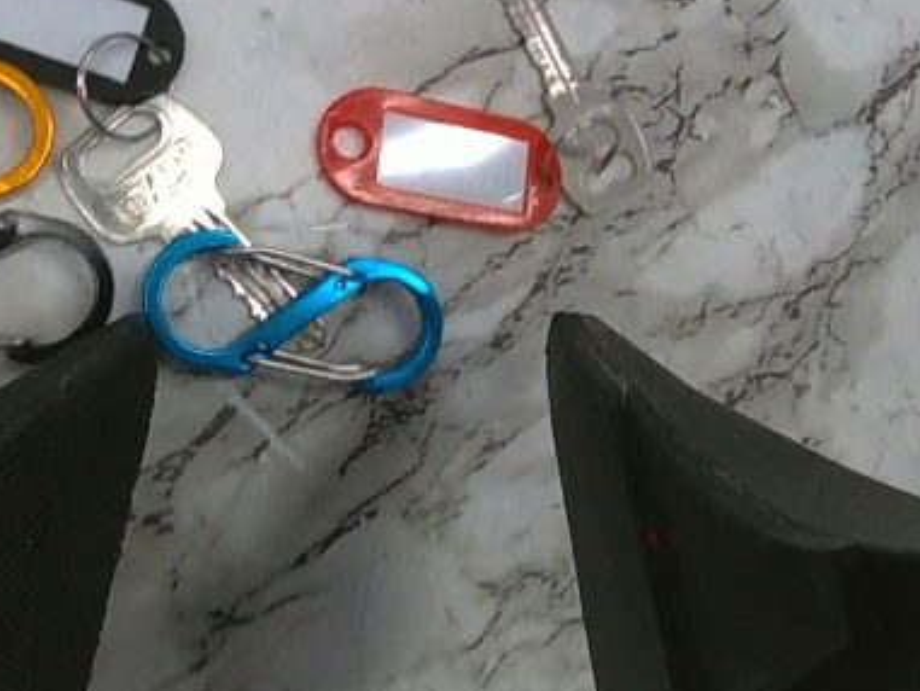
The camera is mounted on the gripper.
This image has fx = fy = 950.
### If you crop this photo a little at a time from the top edge, which of the blue carabiner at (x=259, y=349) or the metal key at (x=575, y=107) gets cut off first?
(A) the metal key
(B) the blue carabiner
A

### If I poke the right side of the metal key at (x=575, y=107), as seen in the image, does it move closer to the blue carabiner?
(A) no
(B) yes
B

### If a cover slid in from the right edge of the image, would the blue carabiner be hidden after or before the metal key at (x=575, y=107)?
(A) after
(B) before
A

### In a coordinate system for this image where y increases upward, would the metal key at (x=575, y=107) get a higher y value than the blue carabiner?
(A) no
(B) yes
B

